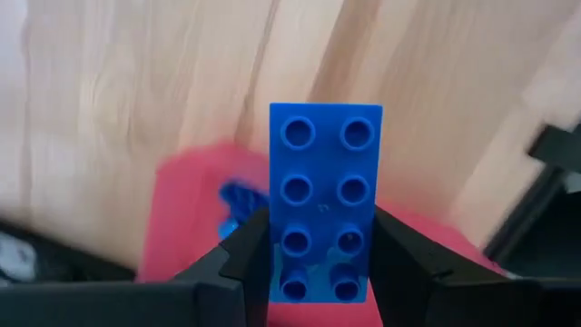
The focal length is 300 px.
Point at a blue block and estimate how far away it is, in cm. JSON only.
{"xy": [325, 135], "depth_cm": 8.3}
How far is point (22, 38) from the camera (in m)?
0.237
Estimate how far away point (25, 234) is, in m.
0.304
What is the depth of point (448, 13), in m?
0.192
